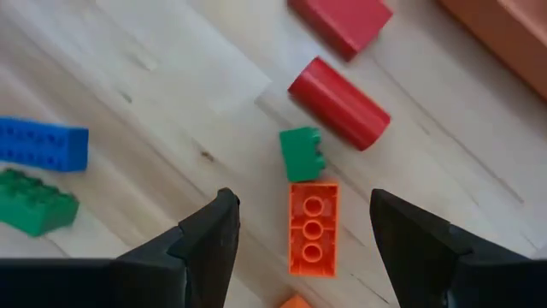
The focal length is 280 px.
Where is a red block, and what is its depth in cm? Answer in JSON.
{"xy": [323, 92], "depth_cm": 16.4}
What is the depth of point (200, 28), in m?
0.19
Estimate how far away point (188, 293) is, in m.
0.06
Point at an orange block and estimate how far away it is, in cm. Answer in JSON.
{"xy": [314, 195], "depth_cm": 17.7}
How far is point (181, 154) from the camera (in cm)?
20.7
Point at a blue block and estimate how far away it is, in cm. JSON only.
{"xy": [43, 145], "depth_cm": 19.7}
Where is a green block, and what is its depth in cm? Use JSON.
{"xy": [301, 139], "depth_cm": 16.4}
